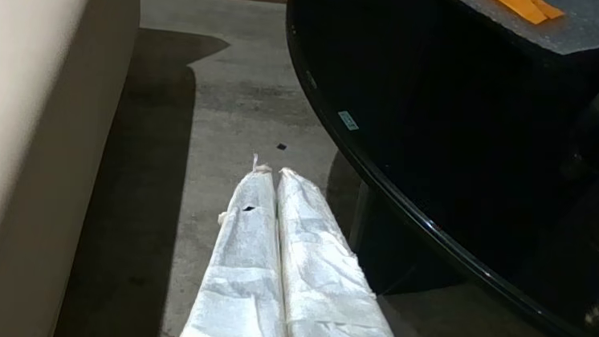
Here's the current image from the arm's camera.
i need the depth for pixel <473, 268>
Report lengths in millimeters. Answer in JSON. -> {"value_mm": 405}
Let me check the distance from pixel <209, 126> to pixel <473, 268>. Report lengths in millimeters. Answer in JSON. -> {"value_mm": 801}
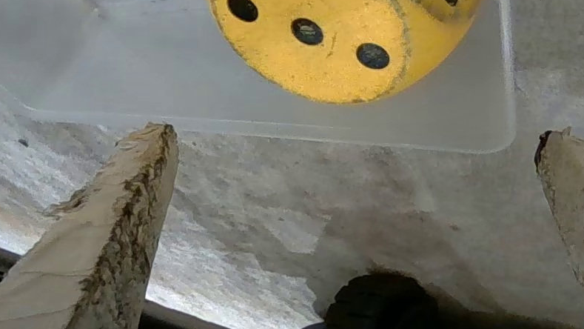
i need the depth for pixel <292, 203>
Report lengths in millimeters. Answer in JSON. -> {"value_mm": 416}
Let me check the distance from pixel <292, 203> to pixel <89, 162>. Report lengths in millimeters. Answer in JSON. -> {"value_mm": 258}
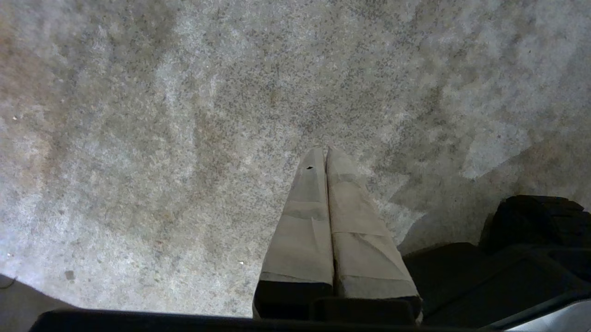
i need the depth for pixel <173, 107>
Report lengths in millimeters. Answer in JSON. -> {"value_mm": 453}
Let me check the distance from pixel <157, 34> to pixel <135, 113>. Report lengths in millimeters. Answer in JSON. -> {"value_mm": 122}
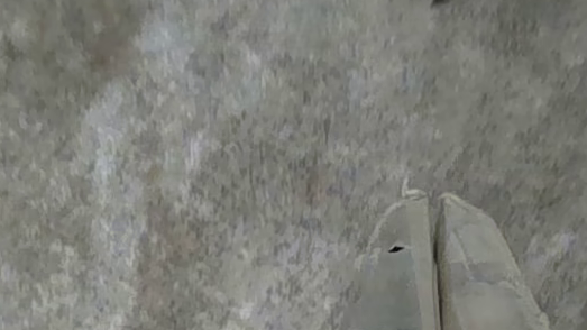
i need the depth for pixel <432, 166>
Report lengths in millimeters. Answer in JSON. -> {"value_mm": 534}
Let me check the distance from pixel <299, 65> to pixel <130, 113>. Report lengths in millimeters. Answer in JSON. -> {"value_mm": 129}
